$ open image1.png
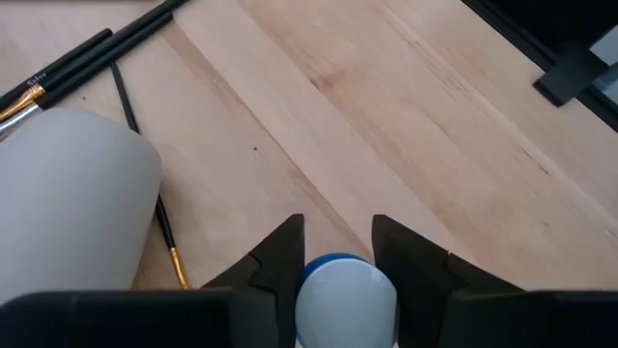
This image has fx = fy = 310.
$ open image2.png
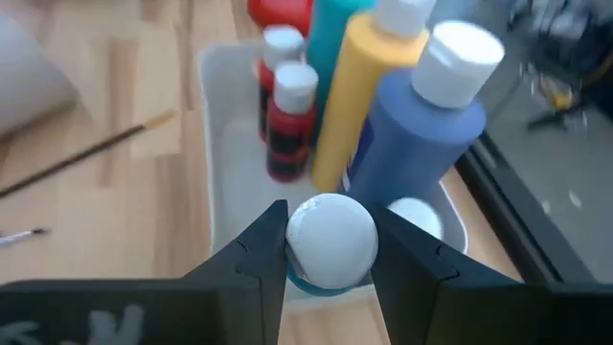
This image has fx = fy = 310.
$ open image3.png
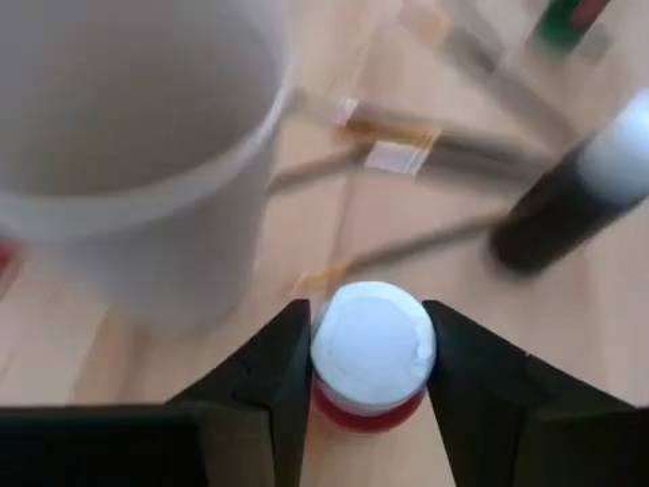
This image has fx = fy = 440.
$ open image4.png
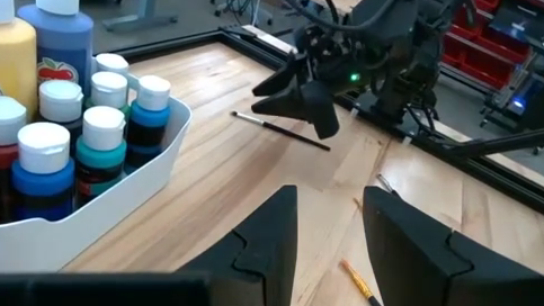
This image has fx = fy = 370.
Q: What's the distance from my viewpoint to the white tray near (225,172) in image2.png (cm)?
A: about 26.5 cm
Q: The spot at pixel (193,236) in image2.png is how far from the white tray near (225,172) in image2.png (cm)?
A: about 6.0 cm
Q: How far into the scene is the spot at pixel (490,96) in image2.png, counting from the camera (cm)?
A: about 176.8 cm
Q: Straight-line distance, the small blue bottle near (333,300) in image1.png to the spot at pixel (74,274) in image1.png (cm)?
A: about 9.8 cm
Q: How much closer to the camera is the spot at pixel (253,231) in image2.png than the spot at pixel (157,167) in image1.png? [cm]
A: 7.2 cm
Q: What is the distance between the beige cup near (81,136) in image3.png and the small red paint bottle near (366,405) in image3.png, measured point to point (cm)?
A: about 12.7 cm
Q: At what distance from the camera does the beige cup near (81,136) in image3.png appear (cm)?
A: about 14.6 cm
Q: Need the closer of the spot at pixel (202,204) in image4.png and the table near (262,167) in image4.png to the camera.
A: the spot at pixel (202,204) in image4.png
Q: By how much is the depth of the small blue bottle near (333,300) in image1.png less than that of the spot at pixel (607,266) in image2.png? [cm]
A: 115.5 cm
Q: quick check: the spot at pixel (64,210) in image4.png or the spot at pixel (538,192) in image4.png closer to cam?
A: the spot at pixel (64,210) in image4.png
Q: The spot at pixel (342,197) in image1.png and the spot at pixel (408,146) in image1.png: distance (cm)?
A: about 5.8 cm
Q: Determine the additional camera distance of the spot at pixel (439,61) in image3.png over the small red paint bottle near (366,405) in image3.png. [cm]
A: about 21.5 cm
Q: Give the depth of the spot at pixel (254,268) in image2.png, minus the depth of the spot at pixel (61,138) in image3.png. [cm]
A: -7.4 cm
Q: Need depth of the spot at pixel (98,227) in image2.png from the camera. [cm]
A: about 22.8 cm
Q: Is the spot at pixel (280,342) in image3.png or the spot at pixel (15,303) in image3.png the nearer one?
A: the spot at pixel (280,342) in image3.png
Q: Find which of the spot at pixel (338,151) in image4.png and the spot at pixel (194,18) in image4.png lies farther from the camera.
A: the spot at pixel (194,18) in image4.png
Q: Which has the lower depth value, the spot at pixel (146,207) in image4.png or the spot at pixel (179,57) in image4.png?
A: the spot at pixel (146,207) in image4.png
